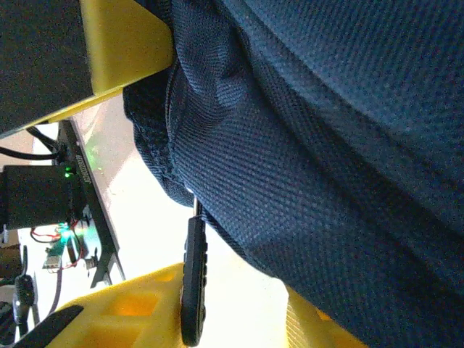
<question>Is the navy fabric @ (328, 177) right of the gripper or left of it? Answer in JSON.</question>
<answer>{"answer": "right"}</answer>
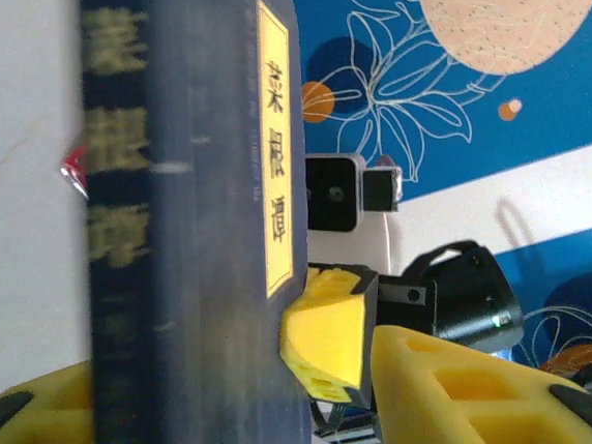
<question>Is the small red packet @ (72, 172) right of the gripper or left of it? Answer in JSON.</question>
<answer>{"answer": "left"}</answer>
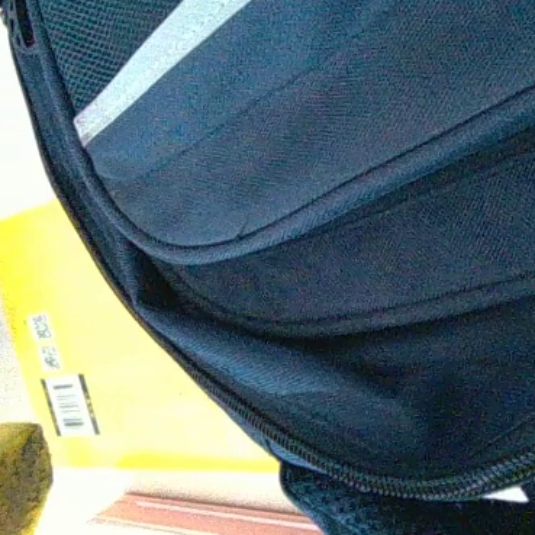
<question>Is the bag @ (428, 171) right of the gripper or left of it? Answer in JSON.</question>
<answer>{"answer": "right"}</answer>
